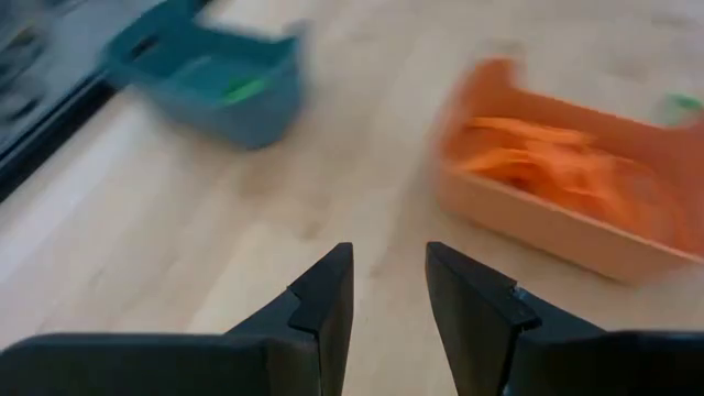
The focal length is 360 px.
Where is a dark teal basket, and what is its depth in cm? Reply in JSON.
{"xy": [218, 77], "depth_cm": 33.1}
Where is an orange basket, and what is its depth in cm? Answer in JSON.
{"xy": [631, 259], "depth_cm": 17.1}
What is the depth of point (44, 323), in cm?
22.2
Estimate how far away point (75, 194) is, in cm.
27.5
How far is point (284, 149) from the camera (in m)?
0.282
